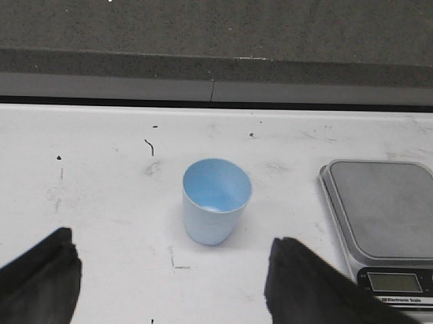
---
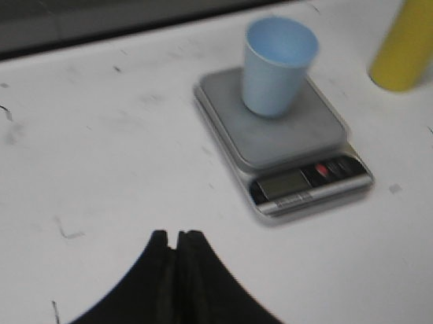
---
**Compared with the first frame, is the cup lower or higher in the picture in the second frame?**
higher

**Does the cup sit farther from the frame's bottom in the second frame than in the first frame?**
yes

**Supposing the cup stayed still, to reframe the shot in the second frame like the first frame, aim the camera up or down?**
up

